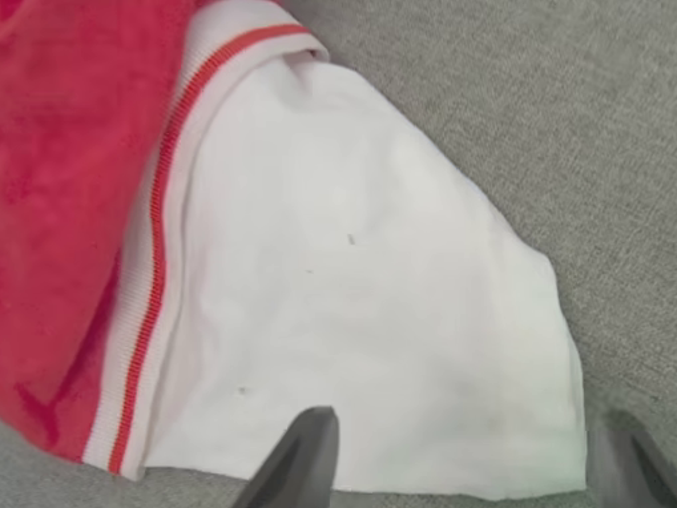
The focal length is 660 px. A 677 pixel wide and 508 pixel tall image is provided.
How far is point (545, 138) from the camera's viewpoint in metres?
0.176

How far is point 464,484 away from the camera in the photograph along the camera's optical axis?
14.9 cm

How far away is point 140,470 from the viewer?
0.183m

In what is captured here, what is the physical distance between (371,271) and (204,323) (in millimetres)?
47

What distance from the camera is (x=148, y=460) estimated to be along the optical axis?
0.598 feet

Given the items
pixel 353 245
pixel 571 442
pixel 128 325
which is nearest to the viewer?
pixel 571 442

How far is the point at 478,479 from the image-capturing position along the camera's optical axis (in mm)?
147

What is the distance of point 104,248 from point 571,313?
113mm

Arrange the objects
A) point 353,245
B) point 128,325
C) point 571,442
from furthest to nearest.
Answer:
point 128,325 → point 353,245 → point 571,442

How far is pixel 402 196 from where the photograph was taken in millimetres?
162

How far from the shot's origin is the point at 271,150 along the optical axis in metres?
0.170

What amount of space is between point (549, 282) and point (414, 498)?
6.3 cm

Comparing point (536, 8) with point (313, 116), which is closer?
point (313, 116)

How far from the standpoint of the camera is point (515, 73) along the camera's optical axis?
18.7 centimetres

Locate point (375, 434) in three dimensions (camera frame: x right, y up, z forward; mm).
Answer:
(9, -44, 159)

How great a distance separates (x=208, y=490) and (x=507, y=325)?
9.3 cm

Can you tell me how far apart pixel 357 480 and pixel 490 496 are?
0.111ft

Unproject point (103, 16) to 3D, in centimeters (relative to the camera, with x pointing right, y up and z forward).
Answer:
(-5.1, 5.1, 16.6)

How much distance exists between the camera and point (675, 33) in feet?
0.577

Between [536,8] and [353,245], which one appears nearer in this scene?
[353,245]

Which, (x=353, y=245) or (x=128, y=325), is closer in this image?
(x=353, y=245)

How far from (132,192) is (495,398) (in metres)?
0.099

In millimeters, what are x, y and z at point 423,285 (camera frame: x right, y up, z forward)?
(20, -7, 156)
